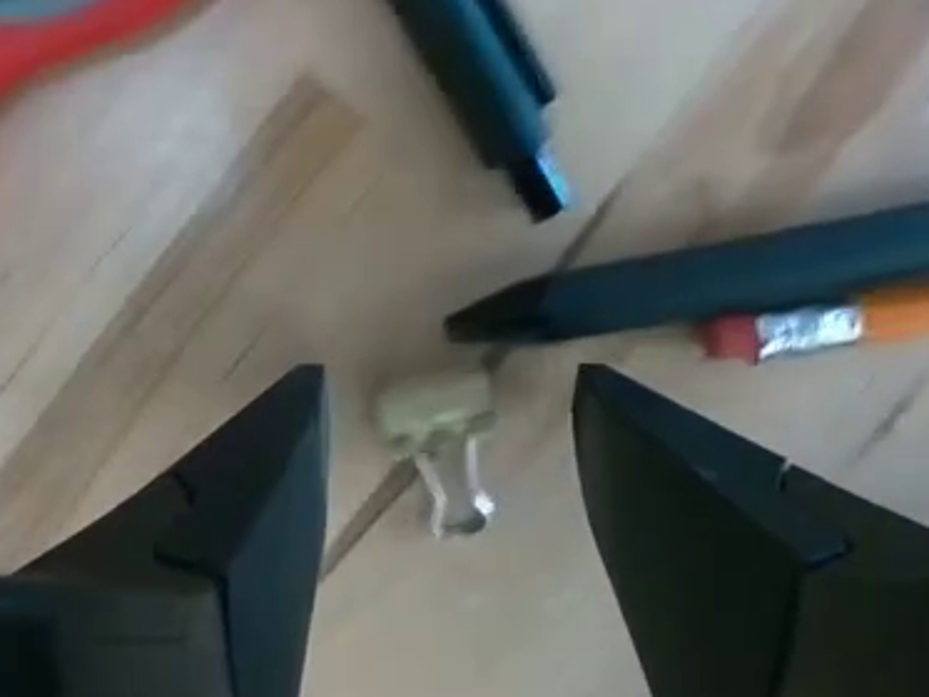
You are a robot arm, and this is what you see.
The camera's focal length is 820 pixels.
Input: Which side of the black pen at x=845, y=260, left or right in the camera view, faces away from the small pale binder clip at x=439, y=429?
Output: right
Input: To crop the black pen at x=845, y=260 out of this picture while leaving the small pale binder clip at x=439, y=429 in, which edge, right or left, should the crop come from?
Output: right
